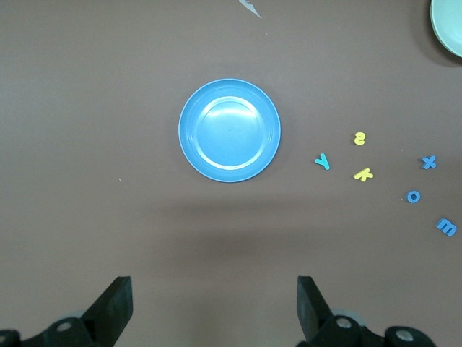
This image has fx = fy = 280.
How far forward along the approach axis does the blue plate at column 229, row 124 sit relative to the gripper's fingertips, in mm? -> The forward offset of the blue plate at column 229, row 124 from the gripper's fingertips along the gripper's pointing direction is 402 mm.
Shift needed to aim at the blue plate at column 229, row 124, excluding any forward motion, in mm? -> Lining up the fingers on the blue plate at column 229, row 124 means moving them 3 mm right and 130 mm up.
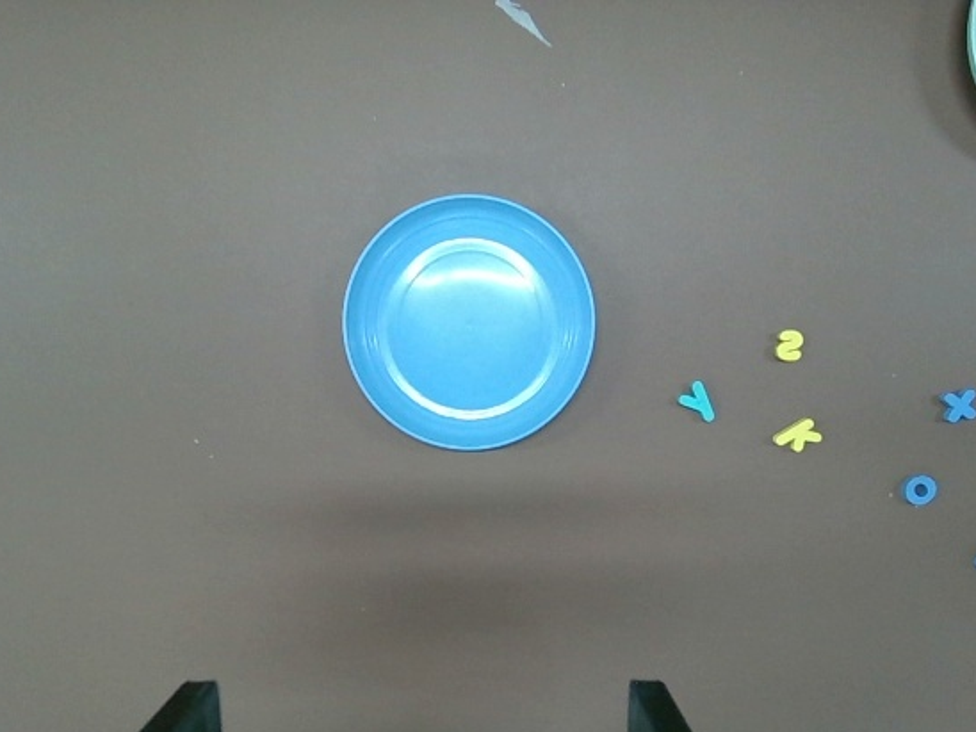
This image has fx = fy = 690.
How far forward along the approach axis does the blue plate at column 471, row 307 sit relative to the gripper's fingertips, in mm? -> The forward offset of the blue plate at column 471, row 307 from the gripper's fingertips along the gripper's pointing direction is 402 mm.
Shift needed to aim at the blue plate at column 471, row 307, excluding any forward motion, in mm? -> Lining up the fingers on the blue plate at column 471, row 307 means moving them 10 mm right and 130 mm up.
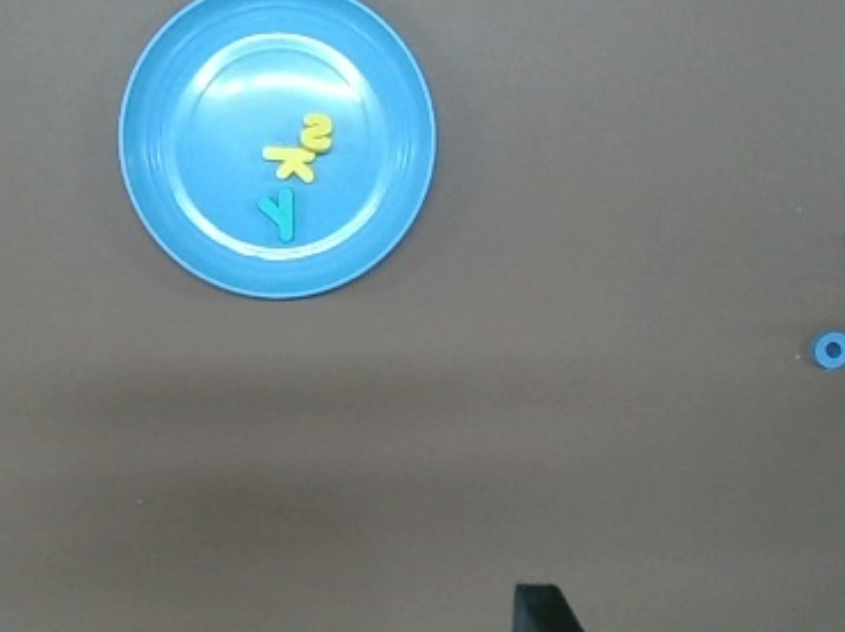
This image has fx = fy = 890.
How far forward along the approach axis does the blue plate at column 275, row 110 sit relative to the gripper's fingertips, in mm? -> The forward offset of the blue plate at column 275, row 110 from the gripper's fingertips along the gripper's pointing direction is 415 mm.
